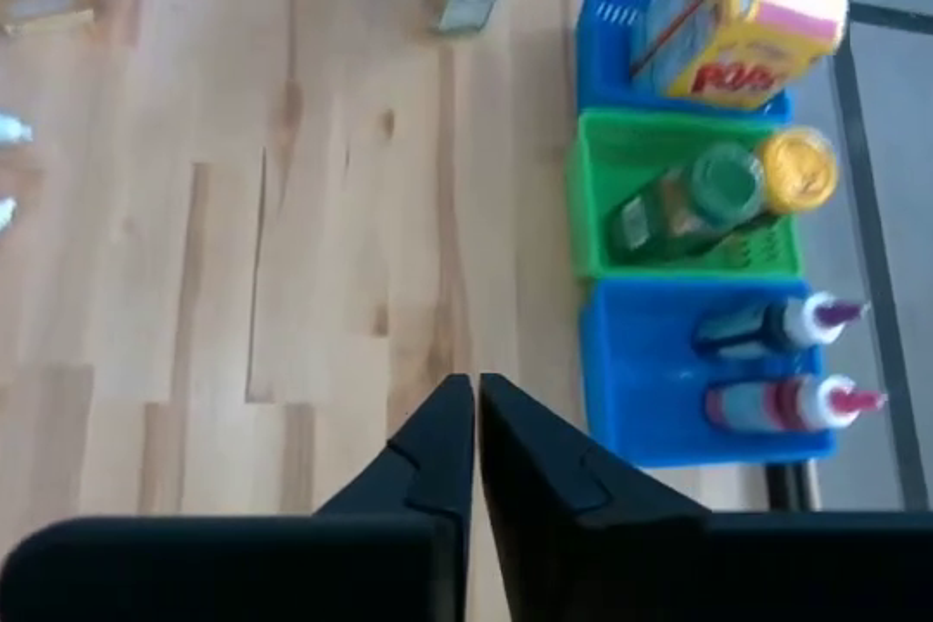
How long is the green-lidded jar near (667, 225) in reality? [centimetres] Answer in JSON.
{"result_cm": 10.7}

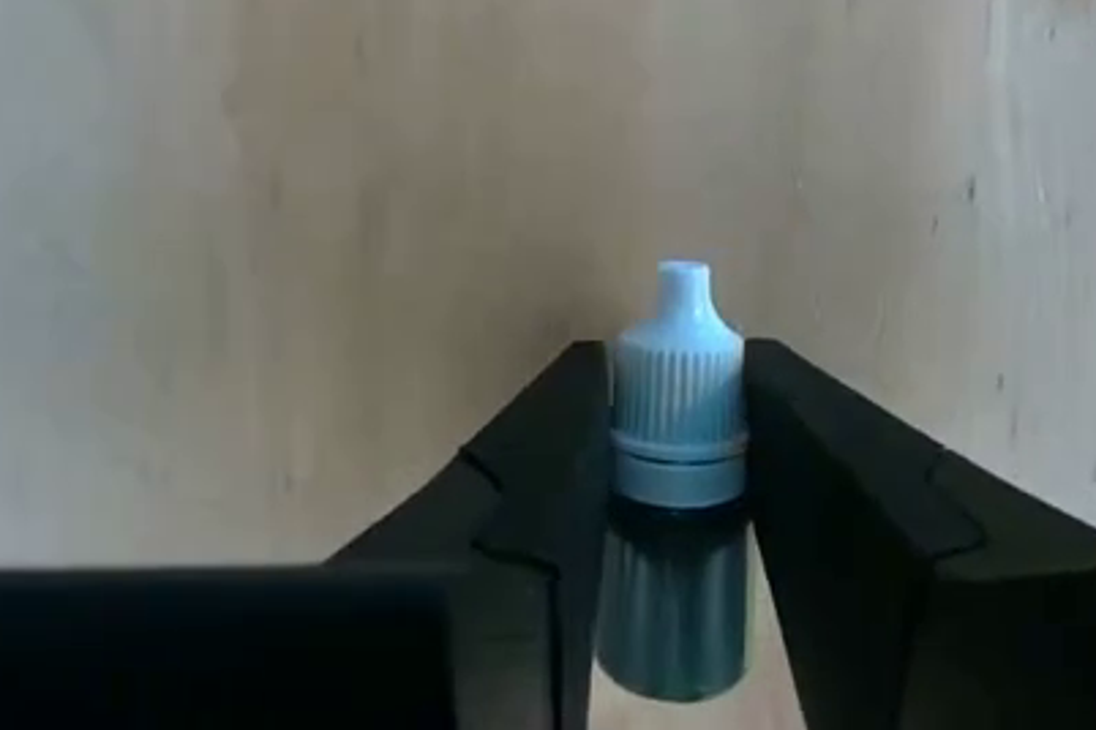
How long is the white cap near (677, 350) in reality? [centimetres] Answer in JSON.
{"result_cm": 2.6}

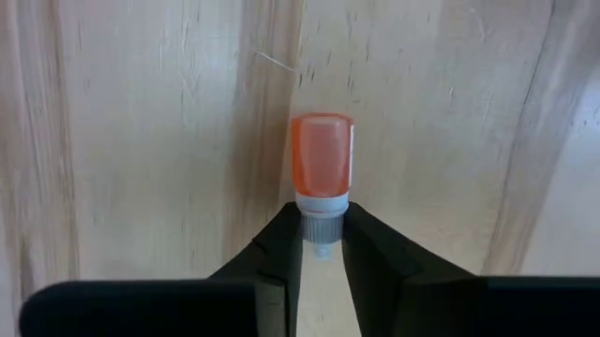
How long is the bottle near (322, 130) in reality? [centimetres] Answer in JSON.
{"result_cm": 5.0}

